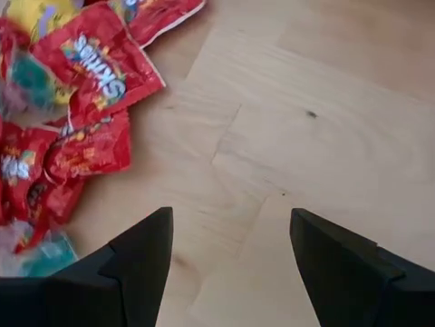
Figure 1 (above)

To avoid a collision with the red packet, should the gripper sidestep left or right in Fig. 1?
Right

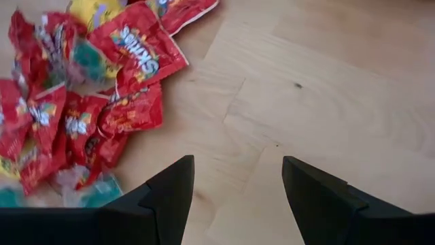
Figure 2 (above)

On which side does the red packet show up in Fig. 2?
Left

